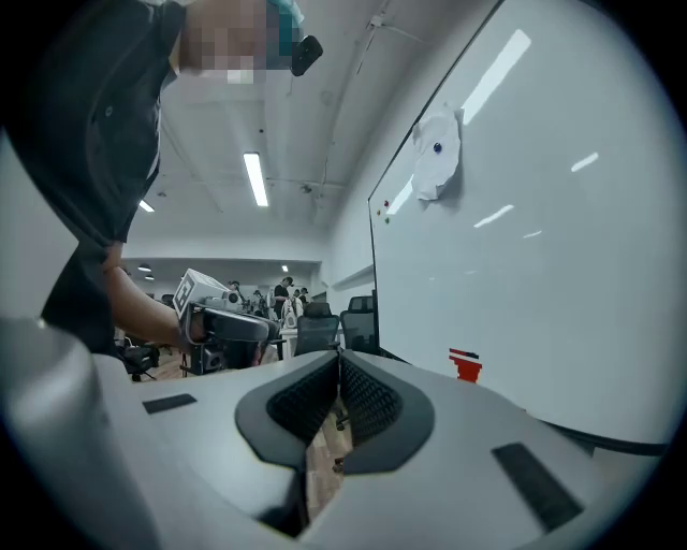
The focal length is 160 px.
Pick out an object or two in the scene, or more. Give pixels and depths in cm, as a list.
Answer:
- sheet [438,155]: 39.1 cm

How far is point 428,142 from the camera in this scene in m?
0.421

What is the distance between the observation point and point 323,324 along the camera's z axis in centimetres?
200.2

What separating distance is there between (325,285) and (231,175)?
11.229ft

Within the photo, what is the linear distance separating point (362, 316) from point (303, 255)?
10.096 feet

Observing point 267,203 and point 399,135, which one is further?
point 267,203

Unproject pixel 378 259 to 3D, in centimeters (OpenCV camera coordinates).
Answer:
(19.8, -8.2, 88.7)

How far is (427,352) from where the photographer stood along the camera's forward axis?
1.553 feet

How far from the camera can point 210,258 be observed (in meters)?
3.740

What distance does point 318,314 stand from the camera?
2.087m

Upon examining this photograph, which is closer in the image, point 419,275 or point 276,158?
point 419,275

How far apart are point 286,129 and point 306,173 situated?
903mm

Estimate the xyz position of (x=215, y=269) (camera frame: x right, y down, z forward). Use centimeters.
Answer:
(-400.8, -16.1, 436.6)

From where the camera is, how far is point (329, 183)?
9.402 feet

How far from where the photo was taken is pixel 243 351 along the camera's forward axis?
0.206m

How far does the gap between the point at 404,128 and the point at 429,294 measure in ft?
5.374

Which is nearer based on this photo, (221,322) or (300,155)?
(221,322)

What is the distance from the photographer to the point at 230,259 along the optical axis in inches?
154.16
